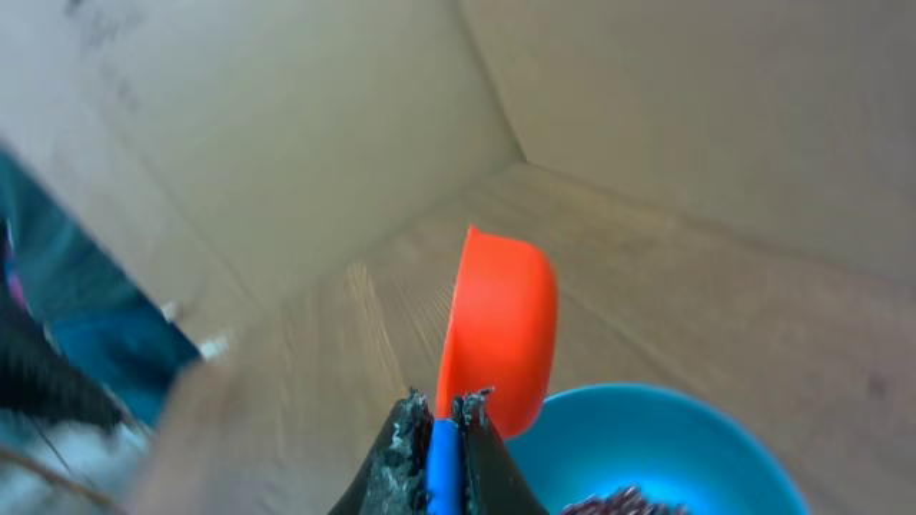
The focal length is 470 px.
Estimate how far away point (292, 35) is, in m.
0.770
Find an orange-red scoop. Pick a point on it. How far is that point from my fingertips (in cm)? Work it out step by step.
Where the fingertips would meet: pixel (453, 426), depth ≈ 9.5 cm
Orange-red scoop: pixel (501, 338), depth ≈ 11.9 cm
Forward = object depth - fingertip depth = 11.9 - 9.5 = 2.4 cm
Right of the fingertips ≈ 1.2 cm
Down from the fingertips ≈ -1.4 cm
Distance = √(forward² + right² + down²) = √(2.4² + 1.2² + (-1.4)²) = 3.0 cm
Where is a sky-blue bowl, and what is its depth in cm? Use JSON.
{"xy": [619, 435], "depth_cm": 25.8}
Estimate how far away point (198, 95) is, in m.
0.778
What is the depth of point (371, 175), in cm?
89.7
